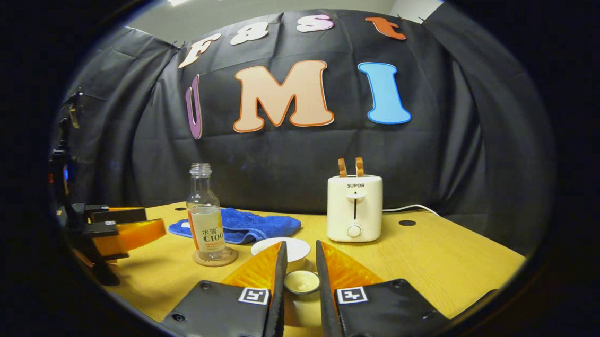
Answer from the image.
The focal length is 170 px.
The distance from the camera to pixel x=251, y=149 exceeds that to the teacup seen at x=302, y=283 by 544 mm.
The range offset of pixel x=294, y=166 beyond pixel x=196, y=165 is 356 mm.
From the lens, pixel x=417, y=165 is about 496 mm away.
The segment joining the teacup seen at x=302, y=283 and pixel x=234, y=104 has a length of 717 mm.
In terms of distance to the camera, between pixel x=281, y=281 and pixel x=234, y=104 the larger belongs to pixel x=234, y=104.
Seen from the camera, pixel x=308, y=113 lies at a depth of 576 mm.
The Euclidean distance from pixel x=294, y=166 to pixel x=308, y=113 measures 225 mm.
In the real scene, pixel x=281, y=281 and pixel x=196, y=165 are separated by 258 mm, point to point.
